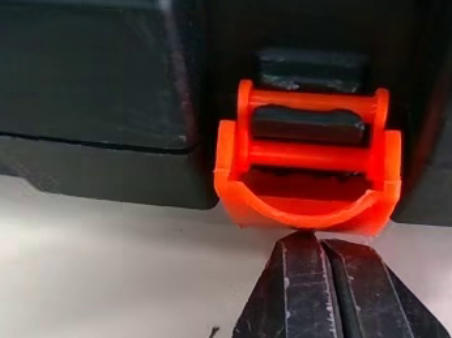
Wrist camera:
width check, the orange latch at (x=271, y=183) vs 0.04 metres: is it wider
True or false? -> false
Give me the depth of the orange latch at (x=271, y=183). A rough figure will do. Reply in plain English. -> About 0.08 metres from the camera.
